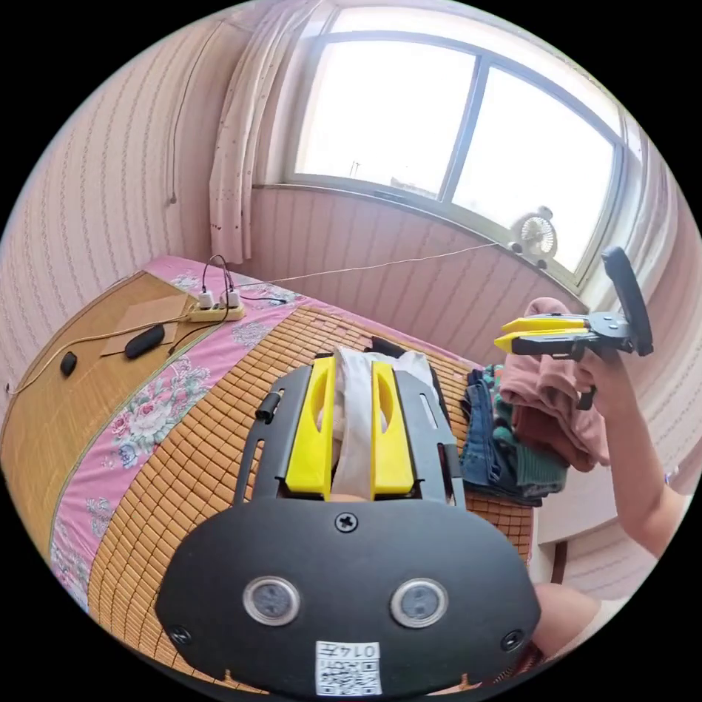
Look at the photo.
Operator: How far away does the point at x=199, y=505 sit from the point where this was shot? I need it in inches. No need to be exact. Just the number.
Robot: 9
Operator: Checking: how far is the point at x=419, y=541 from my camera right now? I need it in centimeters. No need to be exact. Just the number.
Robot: 4
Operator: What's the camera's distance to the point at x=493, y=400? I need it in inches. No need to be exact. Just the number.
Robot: 15
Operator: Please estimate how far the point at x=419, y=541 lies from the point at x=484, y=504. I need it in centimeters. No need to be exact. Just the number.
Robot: 47
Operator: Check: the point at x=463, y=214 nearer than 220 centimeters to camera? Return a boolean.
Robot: true
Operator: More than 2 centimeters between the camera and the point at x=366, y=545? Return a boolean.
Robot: true
